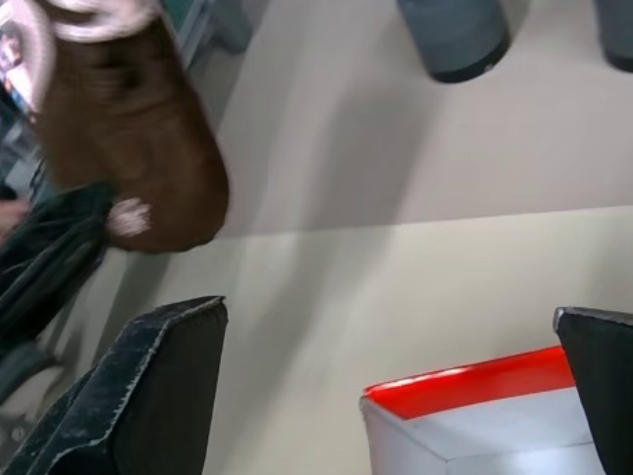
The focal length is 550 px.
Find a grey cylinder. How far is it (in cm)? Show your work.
Pixel: (447, 0)
Edge pixels: (411, 30), (500, 4)
Size in pixels = √((500 - 411)² + (30 - 4)²) = 93 px
True size ≈ 5.3 cm
Depth = focal length × true size / size in pixels = 550 × 5.3 / 93 = 31.3 cm
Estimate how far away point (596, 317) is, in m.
0.090
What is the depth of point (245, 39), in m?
0.502
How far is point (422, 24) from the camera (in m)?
0.326
